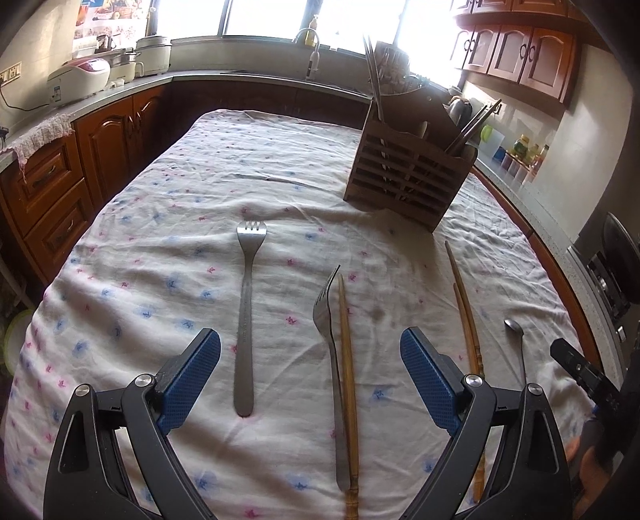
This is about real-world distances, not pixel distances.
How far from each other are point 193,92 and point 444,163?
1.33 metres

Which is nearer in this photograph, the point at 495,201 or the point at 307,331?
the point at 307,331

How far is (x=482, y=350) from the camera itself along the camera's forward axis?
0.20 m

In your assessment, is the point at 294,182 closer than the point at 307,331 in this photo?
No

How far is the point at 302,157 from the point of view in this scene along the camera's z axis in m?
0.39

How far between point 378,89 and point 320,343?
0.28m

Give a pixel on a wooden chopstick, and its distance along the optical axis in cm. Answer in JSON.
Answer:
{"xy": [347, 368], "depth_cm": 16.4}

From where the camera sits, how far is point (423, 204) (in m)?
0.30

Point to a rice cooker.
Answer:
(78, 80)

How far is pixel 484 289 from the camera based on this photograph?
10.28 inches

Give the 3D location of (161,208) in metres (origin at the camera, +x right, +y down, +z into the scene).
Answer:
(-0.163, -0.060, 0.235)

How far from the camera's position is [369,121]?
0.24 meters

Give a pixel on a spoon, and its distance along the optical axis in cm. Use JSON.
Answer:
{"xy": [515, 327], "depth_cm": 21.9}

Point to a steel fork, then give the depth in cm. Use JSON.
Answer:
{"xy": [248, 316], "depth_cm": 17.7}

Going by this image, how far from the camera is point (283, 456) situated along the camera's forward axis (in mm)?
113

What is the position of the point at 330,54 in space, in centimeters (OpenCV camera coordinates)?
(15.3, -143.1, 124.3)

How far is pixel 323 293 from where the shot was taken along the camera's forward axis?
8.10 inches

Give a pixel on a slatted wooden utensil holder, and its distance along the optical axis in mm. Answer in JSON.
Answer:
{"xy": [408, 176], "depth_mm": 279}

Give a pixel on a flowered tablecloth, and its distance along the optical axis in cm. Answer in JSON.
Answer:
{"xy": [168, 208], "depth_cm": 23.7}

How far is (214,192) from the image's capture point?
0.898ft

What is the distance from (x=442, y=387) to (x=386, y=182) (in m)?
0.28

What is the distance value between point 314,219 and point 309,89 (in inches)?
43.18

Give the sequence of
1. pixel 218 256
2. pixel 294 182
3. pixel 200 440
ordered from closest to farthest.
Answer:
pixel 200 440 < pixel 218 256 < pixel 294 182
